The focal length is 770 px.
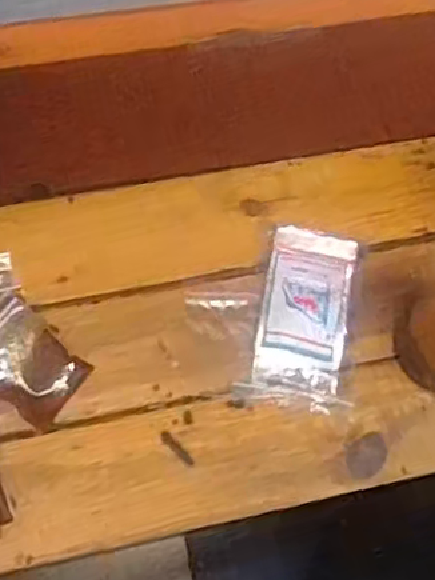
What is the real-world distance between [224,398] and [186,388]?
1.26 inches

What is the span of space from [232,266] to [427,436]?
0.209 meters

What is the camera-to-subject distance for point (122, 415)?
2.052 ft

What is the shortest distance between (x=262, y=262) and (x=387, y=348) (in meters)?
0.126

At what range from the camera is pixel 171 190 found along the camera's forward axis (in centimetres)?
68.4

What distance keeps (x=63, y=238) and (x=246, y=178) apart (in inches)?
6.65

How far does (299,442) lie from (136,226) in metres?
0.227

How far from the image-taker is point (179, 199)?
0.680 m

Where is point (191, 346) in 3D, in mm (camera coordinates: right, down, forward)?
(-22, 45, 644)

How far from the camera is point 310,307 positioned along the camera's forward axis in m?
0.640

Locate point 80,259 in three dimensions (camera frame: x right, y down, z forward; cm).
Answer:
(-11.8, -2.7, 66.2)

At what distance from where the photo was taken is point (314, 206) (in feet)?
2.265

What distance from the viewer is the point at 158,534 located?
2.018 feet

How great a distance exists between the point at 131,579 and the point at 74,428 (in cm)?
47.0

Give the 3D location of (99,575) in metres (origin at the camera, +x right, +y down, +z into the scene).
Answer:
(-0.149, 0.356, 1.014)

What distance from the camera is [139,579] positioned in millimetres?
1012

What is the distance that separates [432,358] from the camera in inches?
24.01

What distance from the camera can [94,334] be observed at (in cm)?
63.9
